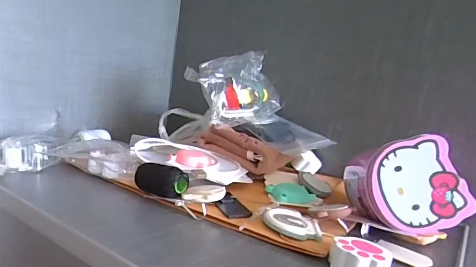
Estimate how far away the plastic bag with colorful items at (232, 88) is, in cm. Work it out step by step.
Edge pixels: (183, 76), (265, 52)
Real span ≈ 10.7 cm
Span in the image = √((265 - 183)² + (76 - 52)²) = 85 px
Focal length ≈ 370 px
Distance from the camera = focal length · real span / span in the image = 370 · 10.7 / 85 = 46.6 cm
